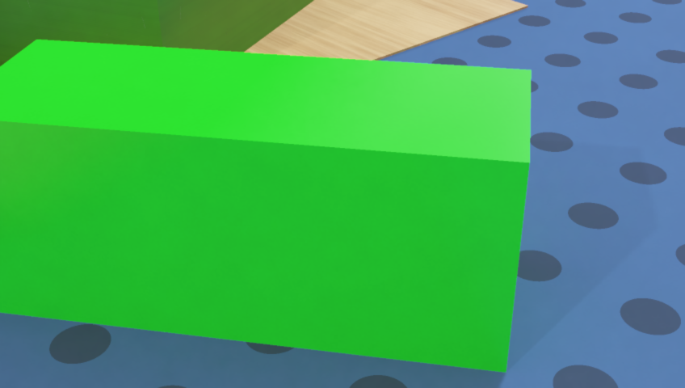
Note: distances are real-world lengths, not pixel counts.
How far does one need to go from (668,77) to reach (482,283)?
20.4 centimetres

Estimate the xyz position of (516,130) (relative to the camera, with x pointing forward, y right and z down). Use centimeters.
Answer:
(19.5, 3.9, -1.4)

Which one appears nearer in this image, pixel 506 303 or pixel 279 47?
pixel 506 303

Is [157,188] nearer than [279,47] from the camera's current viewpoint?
Yes

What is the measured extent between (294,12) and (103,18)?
0.12 metres

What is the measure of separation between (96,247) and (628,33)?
0.28 metres

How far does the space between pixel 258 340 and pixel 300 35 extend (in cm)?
21.3

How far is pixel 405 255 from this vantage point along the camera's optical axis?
0.656 ft

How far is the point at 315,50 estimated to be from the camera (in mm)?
389

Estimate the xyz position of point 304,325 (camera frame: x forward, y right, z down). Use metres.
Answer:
(0.216, -0.009, 0.032)

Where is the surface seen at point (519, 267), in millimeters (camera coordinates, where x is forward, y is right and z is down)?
(249, 51, 21)

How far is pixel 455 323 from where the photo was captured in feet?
0.68

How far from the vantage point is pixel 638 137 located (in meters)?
0.32

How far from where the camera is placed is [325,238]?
0.20 meters

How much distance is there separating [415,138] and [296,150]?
0.086 ft

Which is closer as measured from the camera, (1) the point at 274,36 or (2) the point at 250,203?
(2) the point at 250,203

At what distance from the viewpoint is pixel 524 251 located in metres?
0.26

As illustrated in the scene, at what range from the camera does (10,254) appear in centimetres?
22.3

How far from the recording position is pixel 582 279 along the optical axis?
9.59 inches

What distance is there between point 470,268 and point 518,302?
0.04 meters

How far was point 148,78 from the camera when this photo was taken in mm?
222
